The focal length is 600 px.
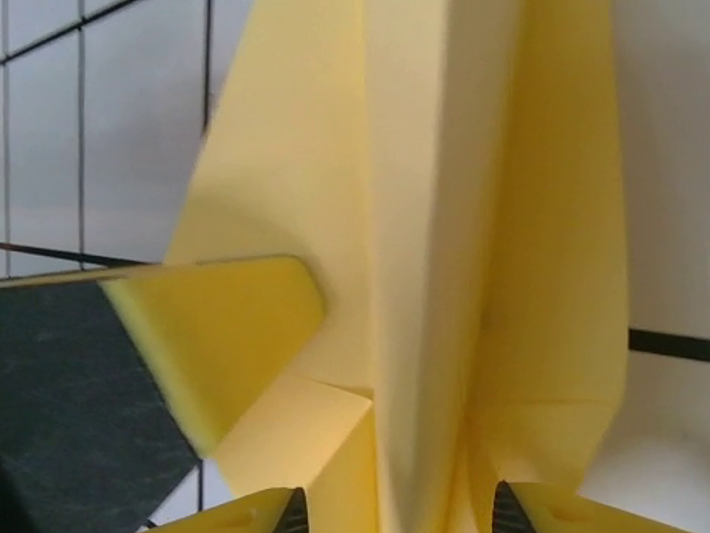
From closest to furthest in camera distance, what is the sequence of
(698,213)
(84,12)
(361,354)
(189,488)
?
(698,213) → (361,354) → (189,488) → (84,12)

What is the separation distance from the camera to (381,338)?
11.3 cm

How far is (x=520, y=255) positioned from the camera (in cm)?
10.8

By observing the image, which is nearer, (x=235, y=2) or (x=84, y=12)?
(x=235, y=2)

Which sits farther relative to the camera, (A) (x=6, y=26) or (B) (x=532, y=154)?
(A) (x=6, y=26)

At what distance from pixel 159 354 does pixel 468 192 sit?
0.060m

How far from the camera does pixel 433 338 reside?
0.348ft

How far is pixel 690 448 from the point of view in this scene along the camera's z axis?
97 mm

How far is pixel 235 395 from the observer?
4.35 inches

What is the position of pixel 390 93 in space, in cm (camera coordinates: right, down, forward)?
(0.7, -3.1, 11.0)

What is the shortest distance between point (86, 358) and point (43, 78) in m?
0.245

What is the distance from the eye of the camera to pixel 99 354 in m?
0.104

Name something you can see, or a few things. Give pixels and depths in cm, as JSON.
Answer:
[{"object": "plane", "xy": [419, 227], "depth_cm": 10.5}]

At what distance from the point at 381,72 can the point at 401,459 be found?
7.1cm

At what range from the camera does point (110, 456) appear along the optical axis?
105mm

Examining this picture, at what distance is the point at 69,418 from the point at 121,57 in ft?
0.588

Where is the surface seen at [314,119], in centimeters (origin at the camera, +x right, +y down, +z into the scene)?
(-0.8, -3.0, 12.3)

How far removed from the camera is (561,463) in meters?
0.106
